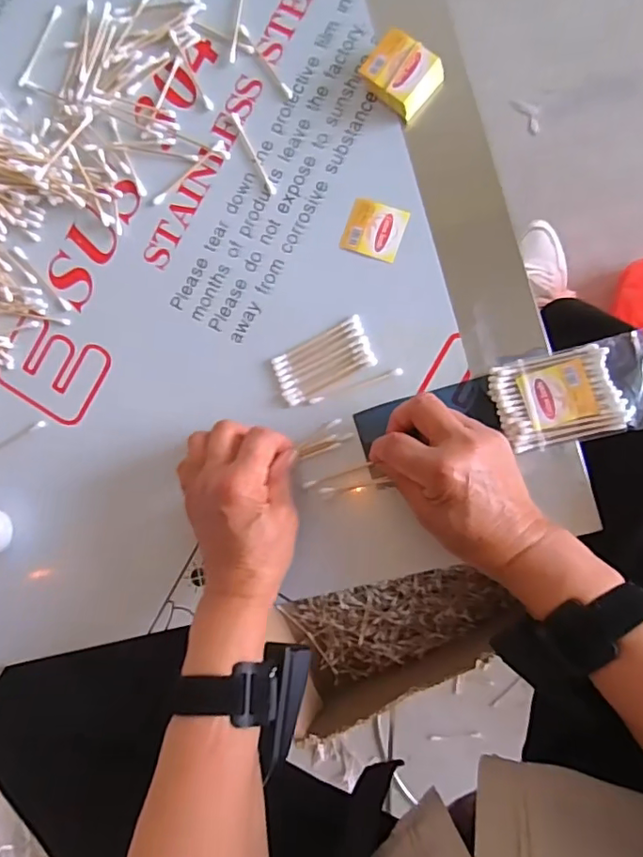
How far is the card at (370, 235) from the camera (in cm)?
41.5
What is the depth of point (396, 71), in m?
0.393
